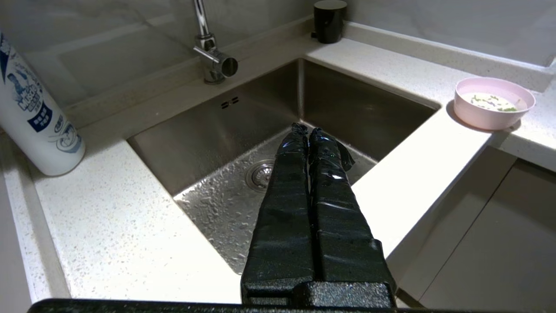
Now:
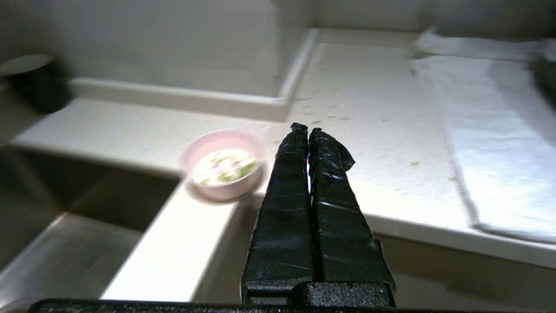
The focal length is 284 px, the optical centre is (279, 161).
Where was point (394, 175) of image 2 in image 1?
[427, 164]
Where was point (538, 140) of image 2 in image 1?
out of view
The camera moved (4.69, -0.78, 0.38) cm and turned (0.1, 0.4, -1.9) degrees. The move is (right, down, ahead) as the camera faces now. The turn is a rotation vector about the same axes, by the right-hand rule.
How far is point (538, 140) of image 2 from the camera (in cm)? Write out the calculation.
Match in image 1: out of view, so can't triangulate
Depth by eye: about 45.7 cm
